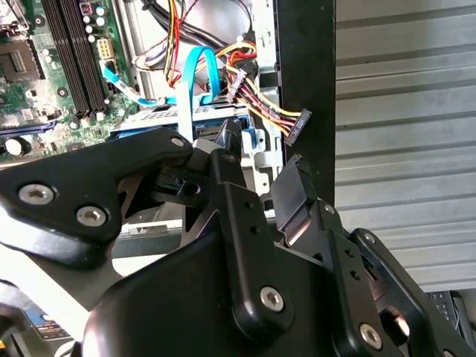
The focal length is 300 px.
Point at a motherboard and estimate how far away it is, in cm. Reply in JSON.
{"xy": [60, 108], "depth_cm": 35.0}
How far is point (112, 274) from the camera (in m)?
0.067
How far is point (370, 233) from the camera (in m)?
0.125
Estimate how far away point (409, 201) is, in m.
0.424
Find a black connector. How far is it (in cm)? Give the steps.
Pixel: (290, 140)
Edge pixels: (287, 144), (308, 111)
Span in the image = sqrt((308 - 287)^2 + (144 - 111)^2) = 39 px
Real span ≈ 2.4 cm
Depth = focal length * real span / span in the image = 300 * 2.4 / 39 = 18.5 cm
